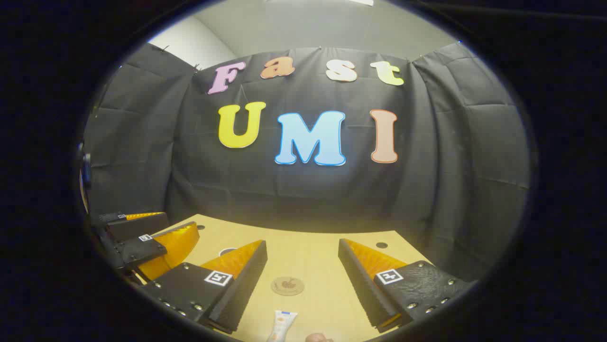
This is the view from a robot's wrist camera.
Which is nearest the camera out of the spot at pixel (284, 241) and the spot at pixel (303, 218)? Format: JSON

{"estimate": "spot at pixel (284, 241)"}

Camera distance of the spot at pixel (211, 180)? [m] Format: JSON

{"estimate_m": 0.839}

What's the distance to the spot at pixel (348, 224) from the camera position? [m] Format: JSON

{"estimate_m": 0.745}

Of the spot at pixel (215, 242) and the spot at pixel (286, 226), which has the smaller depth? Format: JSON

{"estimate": "spot at pixel (215, 242)"}

